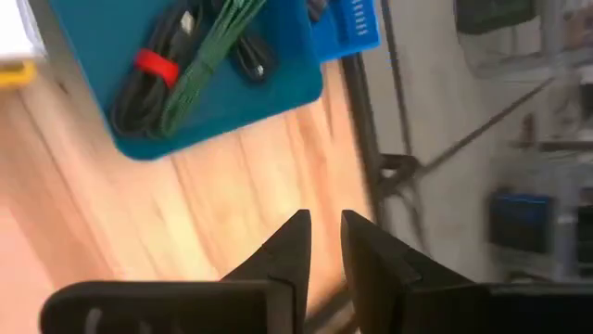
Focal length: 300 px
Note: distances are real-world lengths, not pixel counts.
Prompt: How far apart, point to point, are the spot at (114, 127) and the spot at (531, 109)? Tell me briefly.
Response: Looks like 3168 millimeters.

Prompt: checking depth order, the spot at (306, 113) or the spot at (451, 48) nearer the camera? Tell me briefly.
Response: The spot at (306, 113), it seems.

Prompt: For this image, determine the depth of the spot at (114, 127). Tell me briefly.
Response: Roughly 227 millimeters from the viewpoint.

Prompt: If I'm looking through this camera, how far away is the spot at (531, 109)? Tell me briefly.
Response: Roughly 2533 millimeters from the viewpoint.

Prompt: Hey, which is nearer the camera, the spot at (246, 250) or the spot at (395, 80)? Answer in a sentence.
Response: I'd say the spot at (246, 250).

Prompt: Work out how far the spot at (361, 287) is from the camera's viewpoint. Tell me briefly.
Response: Close to 84 millimeters.

